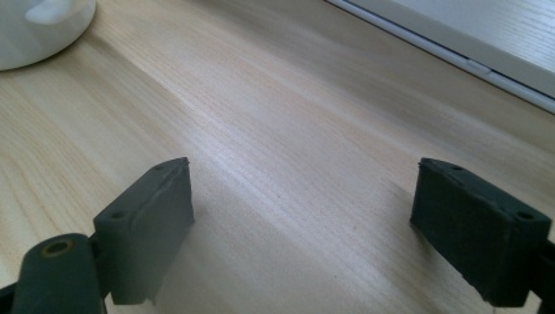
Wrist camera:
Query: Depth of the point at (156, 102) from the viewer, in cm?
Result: 13 cm.
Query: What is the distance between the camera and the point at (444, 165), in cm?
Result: 8 cm.
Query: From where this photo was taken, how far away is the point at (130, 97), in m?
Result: 0.13 m.
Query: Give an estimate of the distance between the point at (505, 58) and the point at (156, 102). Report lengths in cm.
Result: 15 cm.
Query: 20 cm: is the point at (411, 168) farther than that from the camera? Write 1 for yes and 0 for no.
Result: 0
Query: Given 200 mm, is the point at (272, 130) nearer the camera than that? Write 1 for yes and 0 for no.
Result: 1
